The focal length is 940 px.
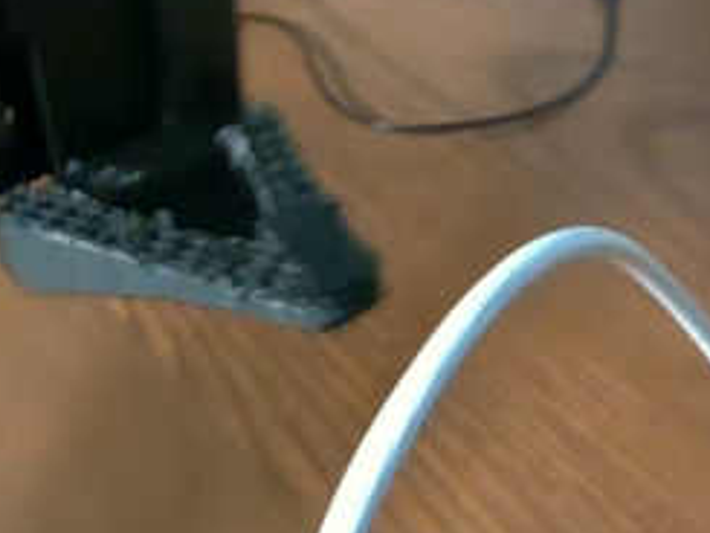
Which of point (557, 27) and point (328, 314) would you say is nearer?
point (328, 314)

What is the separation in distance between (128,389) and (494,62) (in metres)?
0.275

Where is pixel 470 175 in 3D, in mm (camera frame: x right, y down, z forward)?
(59, -47, 507)

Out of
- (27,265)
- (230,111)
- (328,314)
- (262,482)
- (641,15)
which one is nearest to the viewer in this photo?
(328,314)

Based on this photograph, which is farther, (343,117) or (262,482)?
(343,117)

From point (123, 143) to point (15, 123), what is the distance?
0.97 inches

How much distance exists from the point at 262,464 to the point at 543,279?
15.9 cm

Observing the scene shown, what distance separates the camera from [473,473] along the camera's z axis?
1.335ft

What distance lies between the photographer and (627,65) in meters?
0.513

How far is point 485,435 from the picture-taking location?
41.6 cm

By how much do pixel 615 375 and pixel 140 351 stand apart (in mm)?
253

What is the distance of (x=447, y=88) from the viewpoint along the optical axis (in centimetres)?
55.3

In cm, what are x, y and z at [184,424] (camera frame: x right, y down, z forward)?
(-8.9, 8.2, 47.7)

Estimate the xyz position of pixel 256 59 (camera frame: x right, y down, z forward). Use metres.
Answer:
(-0.068, -0.138, 0.636)

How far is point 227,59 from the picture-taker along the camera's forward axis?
0.212 m

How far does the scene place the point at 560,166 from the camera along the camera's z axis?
48.8 centimetres

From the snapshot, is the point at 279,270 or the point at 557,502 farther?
the point at 557,502

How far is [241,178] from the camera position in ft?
0.676

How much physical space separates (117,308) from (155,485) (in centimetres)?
12.5

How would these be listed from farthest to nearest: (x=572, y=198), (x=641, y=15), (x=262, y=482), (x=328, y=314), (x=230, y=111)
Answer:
1. (x=641, y=15)
2. (x=572, y=198)
3. (x=262, y=482)
4. (x=230, y=111)
5. (x=328, y=314)

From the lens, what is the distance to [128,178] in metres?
0.199

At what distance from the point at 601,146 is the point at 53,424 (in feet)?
1.069

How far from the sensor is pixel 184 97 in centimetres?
20.8
